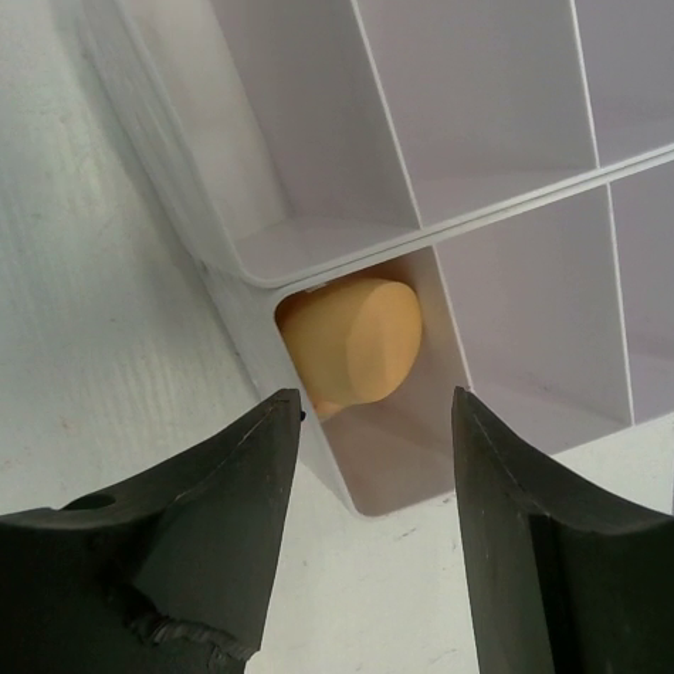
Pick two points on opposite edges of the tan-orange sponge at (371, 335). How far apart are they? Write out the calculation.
True span ~ 4.4 cm
Opposite edges: (292, 363), (422, 318)
Apparent span = sqrt((422 - 292)**2 + (363 - 318)**2) = 138 px
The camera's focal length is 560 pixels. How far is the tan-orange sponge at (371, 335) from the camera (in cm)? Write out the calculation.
Depth = focal length * true span / apparent span = 560 * 4.4 / 138 = 17.9 cm
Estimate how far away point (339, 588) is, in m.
0.293
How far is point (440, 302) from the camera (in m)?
0.171
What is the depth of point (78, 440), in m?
0.206
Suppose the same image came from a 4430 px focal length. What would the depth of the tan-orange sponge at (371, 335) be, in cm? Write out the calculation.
Depth = focal length * true span / apparent span = 4430 * 4.4 / 138 = 141.2 cm
